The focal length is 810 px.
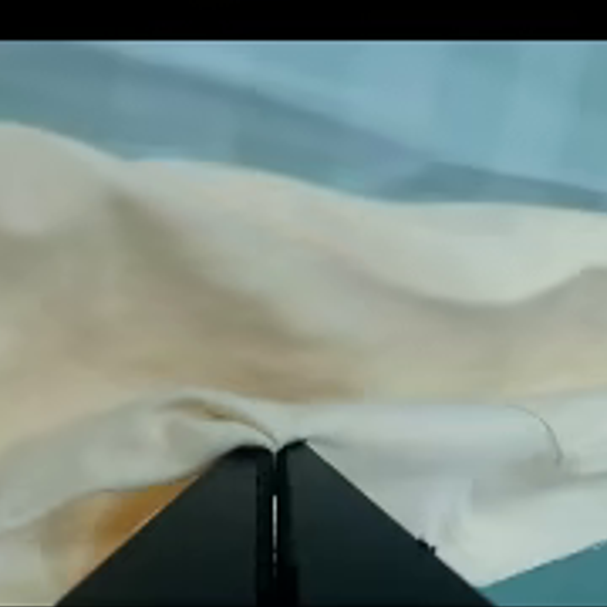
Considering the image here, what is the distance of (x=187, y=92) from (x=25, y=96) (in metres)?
0.044

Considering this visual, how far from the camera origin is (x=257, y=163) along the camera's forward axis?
243 millimetres

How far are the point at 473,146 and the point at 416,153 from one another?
0.094ft

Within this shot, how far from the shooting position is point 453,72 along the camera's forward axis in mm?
282

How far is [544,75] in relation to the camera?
311mm

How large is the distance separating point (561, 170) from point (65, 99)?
8.17 inches

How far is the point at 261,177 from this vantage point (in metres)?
0.244

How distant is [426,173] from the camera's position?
0.287m

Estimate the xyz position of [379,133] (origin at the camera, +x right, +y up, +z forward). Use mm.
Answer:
(25, 56, 268)

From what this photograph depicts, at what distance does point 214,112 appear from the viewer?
0.751 feet

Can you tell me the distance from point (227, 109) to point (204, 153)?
0.014 metres

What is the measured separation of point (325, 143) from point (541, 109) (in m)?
0.105

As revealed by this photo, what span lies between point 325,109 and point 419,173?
0.160 feet

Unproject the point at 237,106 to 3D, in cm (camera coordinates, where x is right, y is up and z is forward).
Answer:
(-1.9, 5.6, 23.3)

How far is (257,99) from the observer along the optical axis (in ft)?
0.777

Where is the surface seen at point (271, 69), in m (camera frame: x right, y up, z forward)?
(-0.009, 0.068, 0.237)

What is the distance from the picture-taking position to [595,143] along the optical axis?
0.340 m

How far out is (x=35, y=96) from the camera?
0.198m
